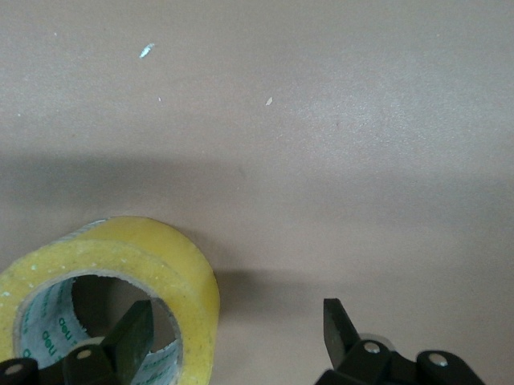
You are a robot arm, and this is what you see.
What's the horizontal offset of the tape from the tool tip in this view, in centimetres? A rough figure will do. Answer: Left by 4 cm
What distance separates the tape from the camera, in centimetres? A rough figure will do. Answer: 13 cm
